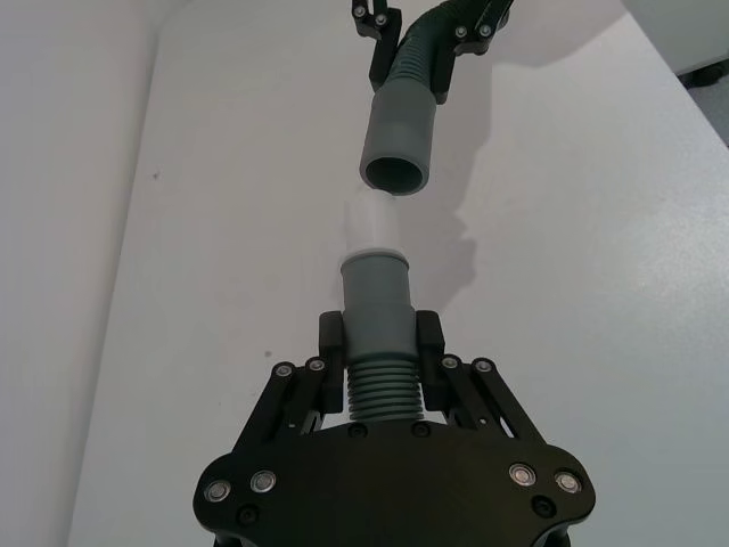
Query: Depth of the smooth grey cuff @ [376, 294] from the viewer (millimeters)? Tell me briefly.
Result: Roughly 157 mm.
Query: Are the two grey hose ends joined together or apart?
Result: apart
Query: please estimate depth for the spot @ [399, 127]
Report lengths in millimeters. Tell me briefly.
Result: Approximately 164 mm.
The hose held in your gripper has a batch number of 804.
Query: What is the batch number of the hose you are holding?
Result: 804
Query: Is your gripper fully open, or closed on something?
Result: closed on something
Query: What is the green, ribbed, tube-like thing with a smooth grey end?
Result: a flexible hose
